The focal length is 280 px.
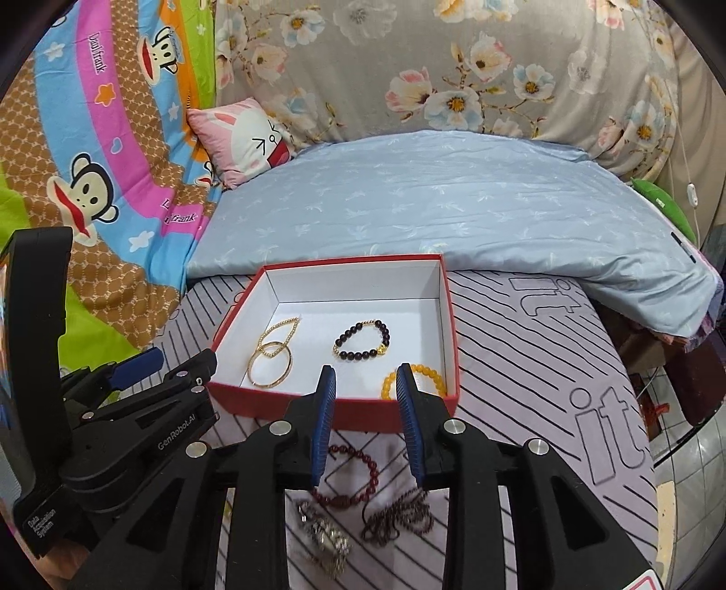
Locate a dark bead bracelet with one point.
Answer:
(363,345)

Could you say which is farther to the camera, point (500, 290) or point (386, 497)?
point (500, 290)

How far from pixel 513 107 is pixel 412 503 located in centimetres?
116.4

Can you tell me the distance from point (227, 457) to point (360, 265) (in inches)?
11.04

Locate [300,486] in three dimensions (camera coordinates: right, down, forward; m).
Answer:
(-0.018, 0.050, 0.064)

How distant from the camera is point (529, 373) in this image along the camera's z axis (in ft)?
0.80

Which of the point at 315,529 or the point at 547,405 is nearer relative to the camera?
the point at 315,529

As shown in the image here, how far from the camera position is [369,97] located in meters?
0.83

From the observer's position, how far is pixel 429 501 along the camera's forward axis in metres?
0.18

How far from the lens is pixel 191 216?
54.8 cm

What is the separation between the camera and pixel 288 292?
0.37 meters

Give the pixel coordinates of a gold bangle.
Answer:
[271, 368]

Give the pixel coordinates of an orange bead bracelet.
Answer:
(415, 379)

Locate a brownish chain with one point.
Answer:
(399, 518)

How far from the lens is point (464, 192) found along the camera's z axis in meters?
0.52

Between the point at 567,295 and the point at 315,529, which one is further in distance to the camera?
the point at 567,295

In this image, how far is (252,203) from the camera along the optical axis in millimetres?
634

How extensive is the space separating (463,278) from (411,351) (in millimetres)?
141

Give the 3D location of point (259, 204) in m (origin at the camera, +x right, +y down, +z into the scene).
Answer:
(-0.256, -0.247, 0.621)

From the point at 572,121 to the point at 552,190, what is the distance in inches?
21.03

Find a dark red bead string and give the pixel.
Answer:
[359,472]

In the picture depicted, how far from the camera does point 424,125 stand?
896mm
